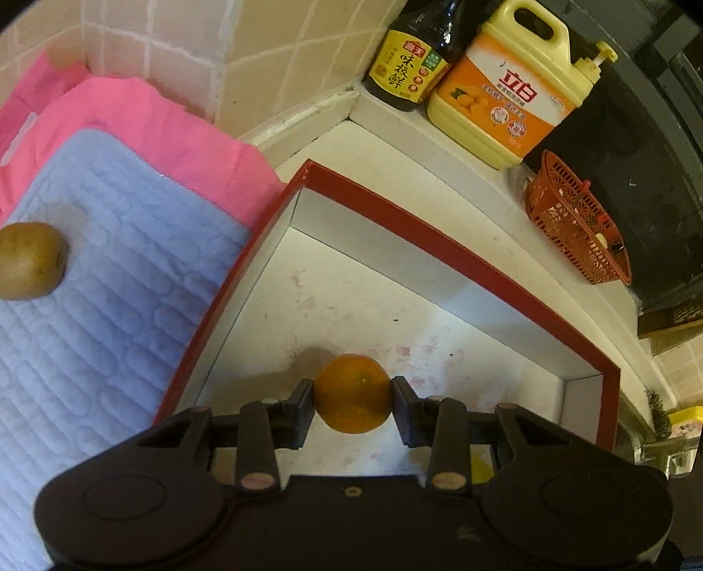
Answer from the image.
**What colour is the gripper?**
The gripper is black.

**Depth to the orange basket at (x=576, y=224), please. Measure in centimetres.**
33.3

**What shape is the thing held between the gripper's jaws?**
It is round, like a ball.

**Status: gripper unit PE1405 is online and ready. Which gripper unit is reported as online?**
PE1405

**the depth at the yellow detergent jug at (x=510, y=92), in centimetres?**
29.0

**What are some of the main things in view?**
Box, fruit, mat, bottles, basket, gripper

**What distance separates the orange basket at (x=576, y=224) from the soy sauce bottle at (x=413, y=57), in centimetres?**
28.1

